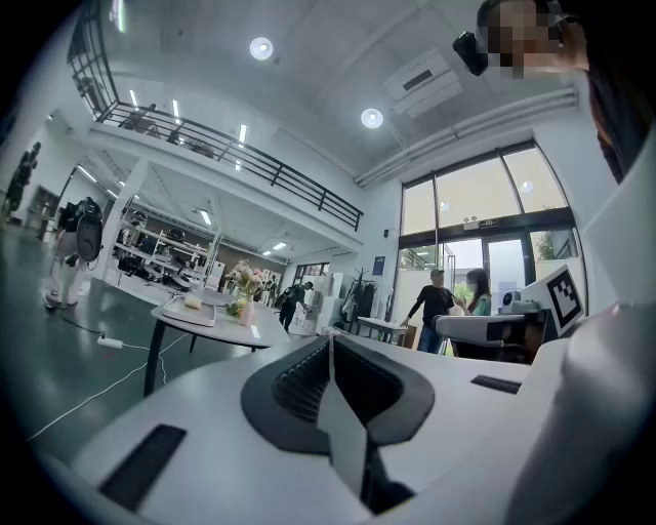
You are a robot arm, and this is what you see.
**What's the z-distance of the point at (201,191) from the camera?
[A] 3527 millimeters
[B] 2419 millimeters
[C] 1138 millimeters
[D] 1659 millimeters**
[B] 2419 millimeters

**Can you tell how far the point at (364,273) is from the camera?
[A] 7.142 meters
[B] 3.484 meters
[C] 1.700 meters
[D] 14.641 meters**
[B] 3.484 meters

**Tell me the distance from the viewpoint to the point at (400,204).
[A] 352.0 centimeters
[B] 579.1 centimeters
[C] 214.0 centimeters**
[A] 352.0 centimeters

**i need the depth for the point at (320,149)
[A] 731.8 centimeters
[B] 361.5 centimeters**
[B] 361.5 centimeters

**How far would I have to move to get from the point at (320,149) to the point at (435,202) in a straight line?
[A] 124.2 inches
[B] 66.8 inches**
[A] 124.2 inches

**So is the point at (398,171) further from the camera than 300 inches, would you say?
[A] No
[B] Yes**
[A] No

